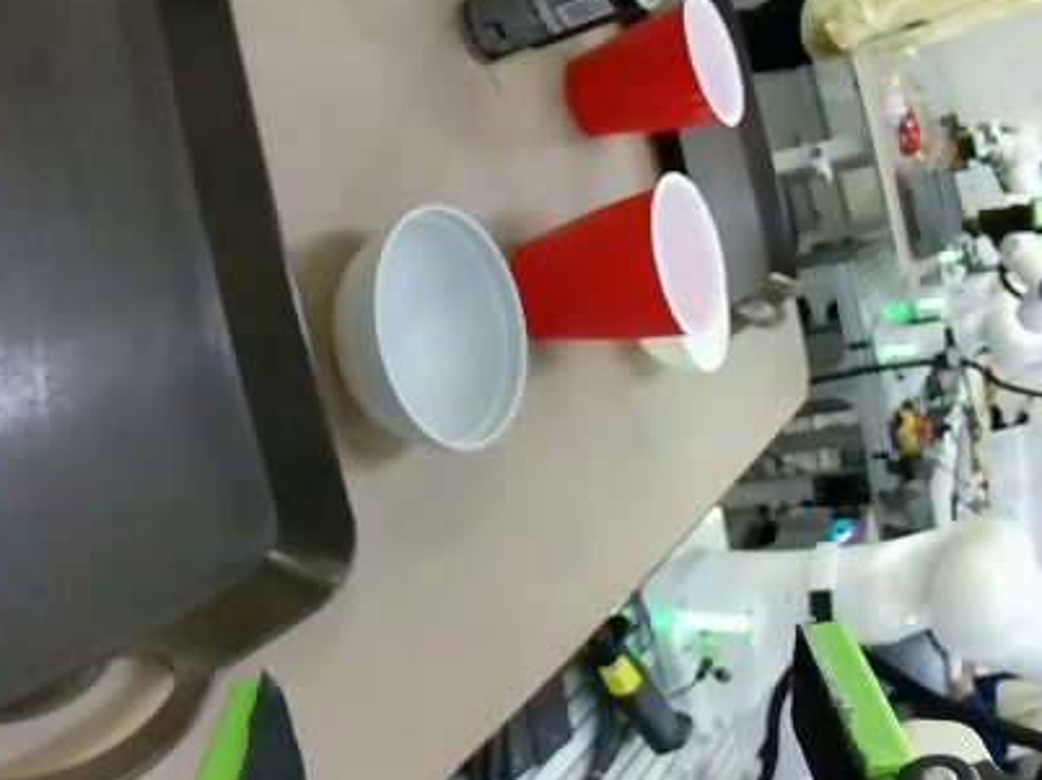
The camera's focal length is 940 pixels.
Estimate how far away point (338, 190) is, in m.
0.44
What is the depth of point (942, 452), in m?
2.41
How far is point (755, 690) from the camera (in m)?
0.99
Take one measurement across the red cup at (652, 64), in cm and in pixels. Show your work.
True size ≈ 11.7 cm
Edges: (567, 72), (737, 57)
Apparent size = √((737 - 567)² + (72 - 57)²) = 171 px
